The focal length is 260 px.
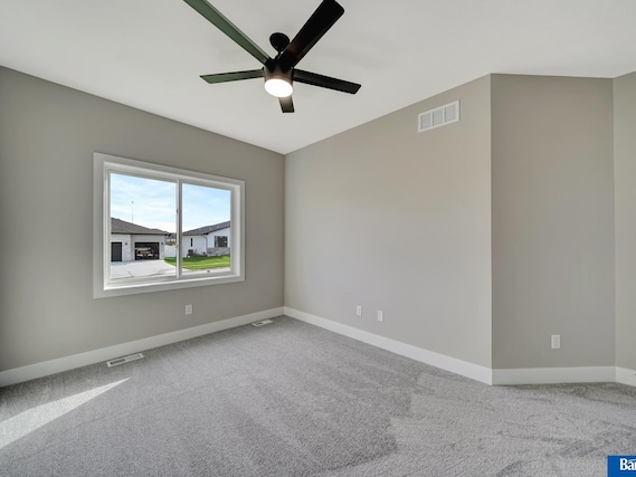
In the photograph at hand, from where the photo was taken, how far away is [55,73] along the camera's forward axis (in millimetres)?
2503

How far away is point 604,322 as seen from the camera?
2.23 meters

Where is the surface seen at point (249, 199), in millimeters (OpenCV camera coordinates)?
(-1053, -617, 4167)

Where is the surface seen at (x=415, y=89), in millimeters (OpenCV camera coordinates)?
(996, -1506, 2577)

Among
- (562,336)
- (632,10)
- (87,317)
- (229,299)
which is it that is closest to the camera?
(632,10)

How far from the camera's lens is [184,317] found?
11.5ft

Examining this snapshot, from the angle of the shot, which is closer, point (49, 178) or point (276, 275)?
point (49, 178)

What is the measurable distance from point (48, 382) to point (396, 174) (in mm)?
3977

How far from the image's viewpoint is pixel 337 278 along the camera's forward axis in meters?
3.73

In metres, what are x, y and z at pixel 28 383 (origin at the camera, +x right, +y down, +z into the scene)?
(-2.57, 1.30, 2.48)

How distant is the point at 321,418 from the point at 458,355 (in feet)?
4.86

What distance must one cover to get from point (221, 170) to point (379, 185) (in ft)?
7.43

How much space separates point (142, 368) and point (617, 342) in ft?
14.9

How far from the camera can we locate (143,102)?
2962mm

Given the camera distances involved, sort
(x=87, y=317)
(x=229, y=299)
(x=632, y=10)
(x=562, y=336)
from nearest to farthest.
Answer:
(x=632, y=10) → (x=562, y=336) → (x=87, y=317) → (x=229, y=299)

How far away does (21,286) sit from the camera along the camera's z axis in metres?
2.52

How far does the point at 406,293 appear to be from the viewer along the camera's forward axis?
2921 mm

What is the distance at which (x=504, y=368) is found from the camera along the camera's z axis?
2.25m

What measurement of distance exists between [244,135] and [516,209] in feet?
11.4

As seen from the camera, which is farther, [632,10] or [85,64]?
[85,64]

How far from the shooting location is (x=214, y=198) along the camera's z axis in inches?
155

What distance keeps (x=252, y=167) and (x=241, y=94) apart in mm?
1533

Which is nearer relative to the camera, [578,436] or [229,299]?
[578,436]
